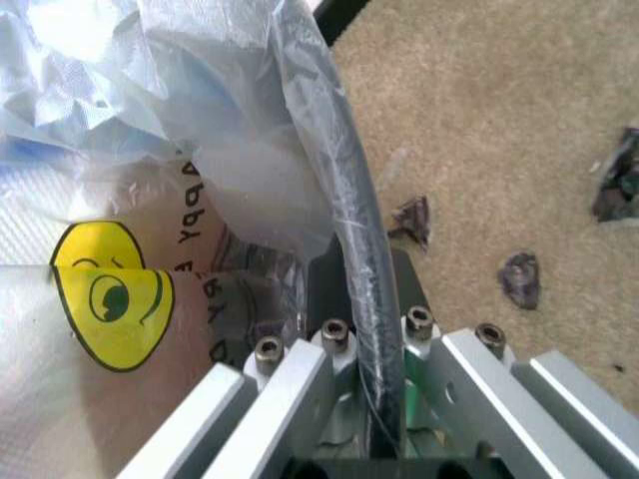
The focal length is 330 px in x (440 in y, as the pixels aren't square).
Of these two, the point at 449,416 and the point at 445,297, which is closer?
the point at 449,416

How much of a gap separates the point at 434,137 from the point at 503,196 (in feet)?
0.295

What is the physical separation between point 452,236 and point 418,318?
278 mm

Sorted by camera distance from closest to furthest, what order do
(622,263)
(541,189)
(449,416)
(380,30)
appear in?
(449,416) → (622,263) → (541,189) → (380,30)

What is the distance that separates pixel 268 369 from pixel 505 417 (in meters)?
0.056

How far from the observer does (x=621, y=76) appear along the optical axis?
0.296m

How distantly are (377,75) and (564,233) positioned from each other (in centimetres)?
25.1

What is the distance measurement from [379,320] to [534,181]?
0.312m

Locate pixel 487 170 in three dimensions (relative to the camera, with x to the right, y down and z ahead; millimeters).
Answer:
(181, -57, 341)

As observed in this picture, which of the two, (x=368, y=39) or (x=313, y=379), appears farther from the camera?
(x=368, y=39)

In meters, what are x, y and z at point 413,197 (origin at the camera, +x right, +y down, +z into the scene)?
(0.113, -0.040, 0.377)

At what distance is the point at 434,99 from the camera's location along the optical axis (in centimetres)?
38.1

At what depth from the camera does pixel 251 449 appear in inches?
2.42

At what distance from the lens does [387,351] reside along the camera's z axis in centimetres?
8.5

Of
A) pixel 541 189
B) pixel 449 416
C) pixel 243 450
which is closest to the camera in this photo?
pixel 243 450

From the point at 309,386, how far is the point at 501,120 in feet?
1.158

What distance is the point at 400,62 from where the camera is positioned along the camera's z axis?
40.9 cm

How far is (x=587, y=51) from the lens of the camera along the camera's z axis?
31.1 cm

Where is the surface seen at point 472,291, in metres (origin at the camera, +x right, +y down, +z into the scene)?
(0.160, 0.038, 0.331)

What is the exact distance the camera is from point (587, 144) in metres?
0.301

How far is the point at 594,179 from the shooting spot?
0.967 feet

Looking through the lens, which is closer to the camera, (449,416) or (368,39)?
(449,416)

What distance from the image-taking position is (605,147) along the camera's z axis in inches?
11.58
